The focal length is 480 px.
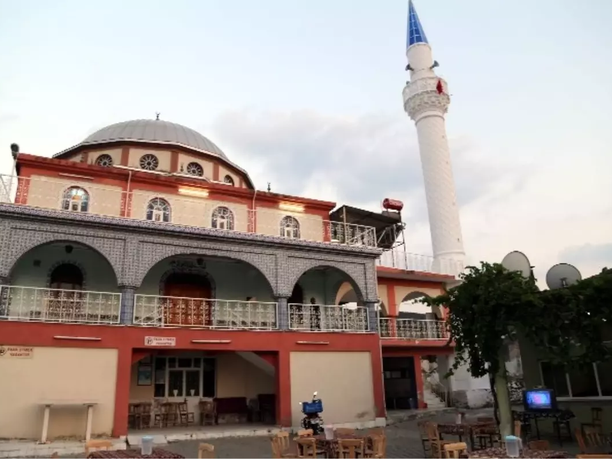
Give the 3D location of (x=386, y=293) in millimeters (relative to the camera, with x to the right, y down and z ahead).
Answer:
(3365, 2654, 20277)

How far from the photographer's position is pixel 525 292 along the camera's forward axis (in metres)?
10.1

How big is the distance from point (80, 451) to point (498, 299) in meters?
10.2

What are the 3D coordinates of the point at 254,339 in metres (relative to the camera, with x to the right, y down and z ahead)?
(-1.58, 3.36, 14.78)

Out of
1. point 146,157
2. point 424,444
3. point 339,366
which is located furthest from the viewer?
point 146,157

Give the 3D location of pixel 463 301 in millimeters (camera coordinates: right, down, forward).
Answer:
(3471, 1577, 10745)

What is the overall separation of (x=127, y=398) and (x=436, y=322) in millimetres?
12741

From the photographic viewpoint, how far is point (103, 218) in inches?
534

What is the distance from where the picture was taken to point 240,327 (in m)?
14.7

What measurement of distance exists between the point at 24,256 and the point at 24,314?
5.89 ft

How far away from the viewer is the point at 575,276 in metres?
13.8

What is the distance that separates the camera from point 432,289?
856 inches

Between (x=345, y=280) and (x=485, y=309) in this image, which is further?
(x=345, y=280)

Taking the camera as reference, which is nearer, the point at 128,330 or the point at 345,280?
the point at 128,330

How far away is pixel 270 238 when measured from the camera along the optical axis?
622 inches

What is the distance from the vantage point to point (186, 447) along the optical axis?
465 inches

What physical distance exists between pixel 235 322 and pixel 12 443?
7194 millimetres

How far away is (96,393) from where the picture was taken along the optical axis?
12496mm

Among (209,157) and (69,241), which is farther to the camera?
(209,157)

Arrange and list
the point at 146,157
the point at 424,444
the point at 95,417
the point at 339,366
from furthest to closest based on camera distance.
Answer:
the point at 146,157 > the point at 339,366 > the point at 95,417 > the point at 424,444

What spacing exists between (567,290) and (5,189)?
1427 centimetres

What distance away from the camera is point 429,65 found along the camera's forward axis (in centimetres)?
2757

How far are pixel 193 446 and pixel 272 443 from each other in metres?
4.77
